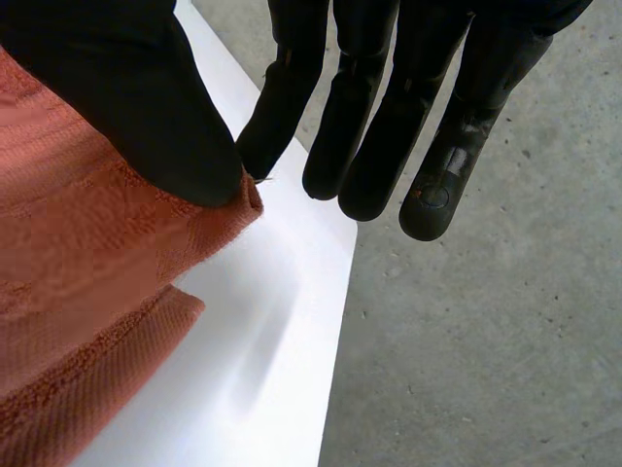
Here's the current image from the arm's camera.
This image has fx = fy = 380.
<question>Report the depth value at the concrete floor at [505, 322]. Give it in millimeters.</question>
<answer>about 601 mm</answer>
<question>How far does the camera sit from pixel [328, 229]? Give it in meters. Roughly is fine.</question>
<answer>about 0.42 m</answer>
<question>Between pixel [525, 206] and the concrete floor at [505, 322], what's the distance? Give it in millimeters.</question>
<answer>about 188 mm</answer>
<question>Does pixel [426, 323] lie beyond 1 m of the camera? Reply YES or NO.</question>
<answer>NO</answer>
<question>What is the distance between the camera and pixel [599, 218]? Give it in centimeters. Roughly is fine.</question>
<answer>about 53 cm</answer>
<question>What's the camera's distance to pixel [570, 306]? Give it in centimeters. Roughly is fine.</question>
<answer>about 57 cm</answer>
